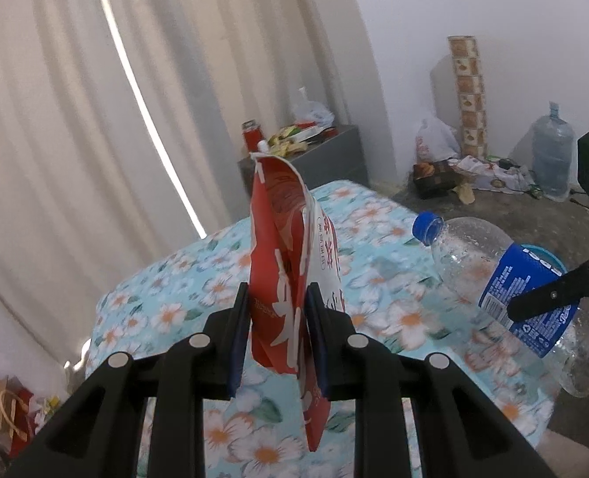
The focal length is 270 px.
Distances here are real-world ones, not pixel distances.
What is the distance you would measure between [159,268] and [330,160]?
0.98 meters

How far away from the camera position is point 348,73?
128.5 cm

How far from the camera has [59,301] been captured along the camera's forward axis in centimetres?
91.7

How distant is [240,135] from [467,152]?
1350 millimetres

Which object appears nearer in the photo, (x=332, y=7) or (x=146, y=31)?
(x=146, y=31)

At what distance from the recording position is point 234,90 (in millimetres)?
1199

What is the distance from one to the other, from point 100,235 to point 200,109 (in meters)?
0.71

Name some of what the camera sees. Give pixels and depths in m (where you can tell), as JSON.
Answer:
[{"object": "grey cabinet", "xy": [323, 161], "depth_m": 1.228}, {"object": "table", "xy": [173, 292], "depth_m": 0.432}, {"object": "large clear water jug", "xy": [553, 156]}]

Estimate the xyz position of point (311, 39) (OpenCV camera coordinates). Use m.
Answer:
(0.116, -1.173, 1.295)

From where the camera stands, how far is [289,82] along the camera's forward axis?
1346mm

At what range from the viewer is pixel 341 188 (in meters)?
0.59

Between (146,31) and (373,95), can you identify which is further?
(373,95)

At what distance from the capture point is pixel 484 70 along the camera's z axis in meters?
1.09

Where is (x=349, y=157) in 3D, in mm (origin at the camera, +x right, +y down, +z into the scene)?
(291, -419, 1353)

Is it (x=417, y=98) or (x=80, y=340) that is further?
(x=417, y=98)

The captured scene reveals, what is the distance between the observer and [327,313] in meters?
0.09

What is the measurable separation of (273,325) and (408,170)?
165.4 centimetres

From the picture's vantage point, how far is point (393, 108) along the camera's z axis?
1286 mm
